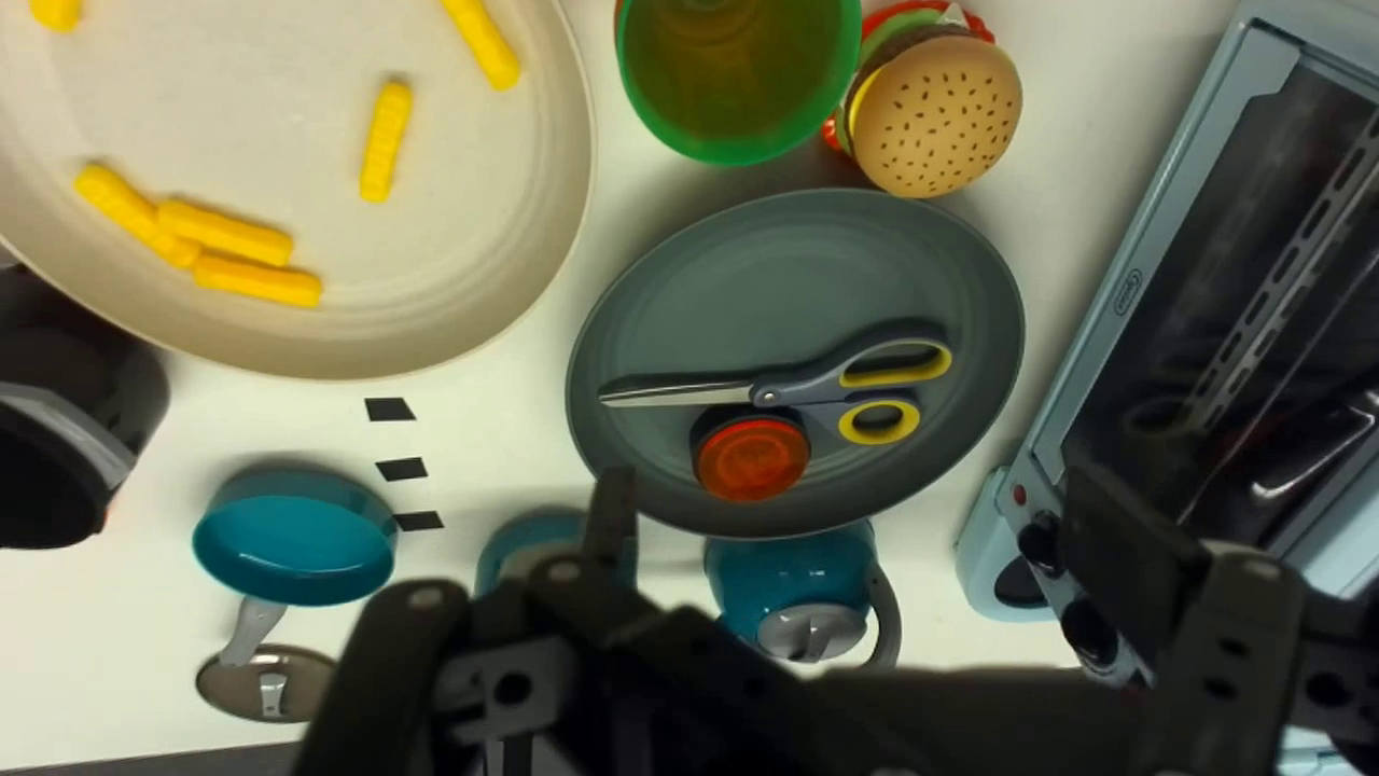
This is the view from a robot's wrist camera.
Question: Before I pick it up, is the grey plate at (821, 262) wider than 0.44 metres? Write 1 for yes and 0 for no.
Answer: 0

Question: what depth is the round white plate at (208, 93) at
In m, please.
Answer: 0.322

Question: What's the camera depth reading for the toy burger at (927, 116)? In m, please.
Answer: 0.305

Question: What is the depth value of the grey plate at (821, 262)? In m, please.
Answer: 0.406

